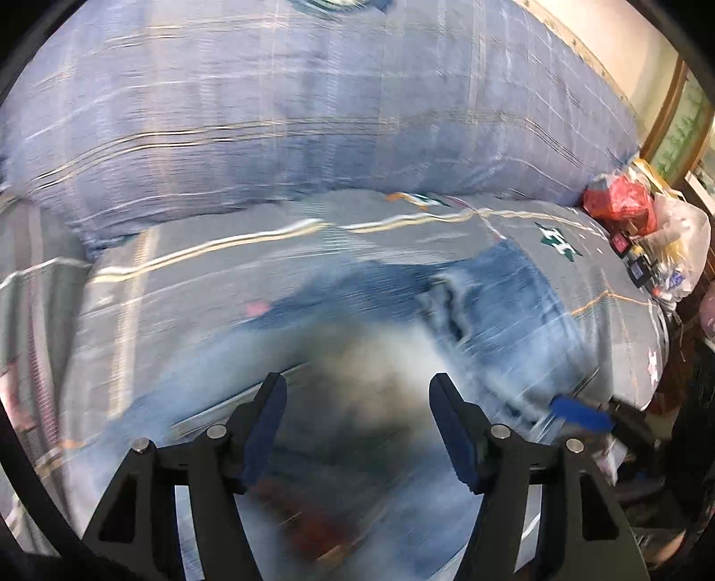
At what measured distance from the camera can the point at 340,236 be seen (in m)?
0.294

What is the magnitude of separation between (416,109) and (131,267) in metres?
0.432

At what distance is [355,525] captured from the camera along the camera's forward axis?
127 millimetres

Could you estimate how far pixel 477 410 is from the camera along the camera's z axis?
3.43 inches

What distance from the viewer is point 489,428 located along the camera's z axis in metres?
0.076

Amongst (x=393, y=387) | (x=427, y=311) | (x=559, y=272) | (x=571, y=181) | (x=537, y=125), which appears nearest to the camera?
(x=393, y=387)

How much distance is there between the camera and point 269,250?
0.274m

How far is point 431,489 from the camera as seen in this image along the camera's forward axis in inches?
6.07

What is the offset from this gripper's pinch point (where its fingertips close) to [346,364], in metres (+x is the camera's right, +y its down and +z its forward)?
(-0.006, 0.005, 0.059)

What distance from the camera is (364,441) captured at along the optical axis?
0.532ft

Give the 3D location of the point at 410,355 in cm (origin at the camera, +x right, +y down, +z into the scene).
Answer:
(4.1, 3.8, 20.6)

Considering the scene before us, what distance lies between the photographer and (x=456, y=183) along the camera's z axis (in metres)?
0.424

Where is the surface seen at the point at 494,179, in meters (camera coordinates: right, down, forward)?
(0.263, -0.241, 0.436)

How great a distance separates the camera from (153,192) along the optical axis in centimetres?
25.6

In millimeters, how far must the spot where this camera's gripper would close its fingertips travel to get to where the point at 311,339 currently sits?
68

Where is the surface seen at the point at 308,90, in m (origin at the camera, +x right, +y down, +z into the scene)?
(-0.059, -0.262, 0.254)

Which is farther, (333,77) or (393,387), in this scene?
(333,77)

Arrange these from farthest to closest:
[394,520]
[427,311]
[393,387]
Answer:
1. [427,311]
2. [393,387]
3. [394,520]

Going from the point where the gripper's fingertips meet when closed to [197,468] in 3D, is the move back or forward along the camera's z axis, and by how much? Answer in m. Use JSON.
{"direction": "back", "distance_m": 0.073}

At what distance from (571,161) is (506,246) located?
0.524m

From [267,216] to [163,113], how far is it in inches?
7.90

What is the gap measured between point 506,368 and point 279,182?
0.339 metres

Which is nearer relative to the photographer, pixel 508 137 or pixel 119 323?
pixel 119 323

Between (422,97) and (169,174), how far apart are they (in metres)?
0.356

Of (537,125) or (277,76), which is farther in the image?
(537,125)

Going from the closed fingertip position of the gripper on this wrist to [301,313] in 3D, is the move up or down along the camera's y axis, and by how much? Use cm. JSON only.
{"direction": "up", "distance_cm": 2.9}

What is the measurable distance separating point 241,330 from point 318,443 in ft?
0.299
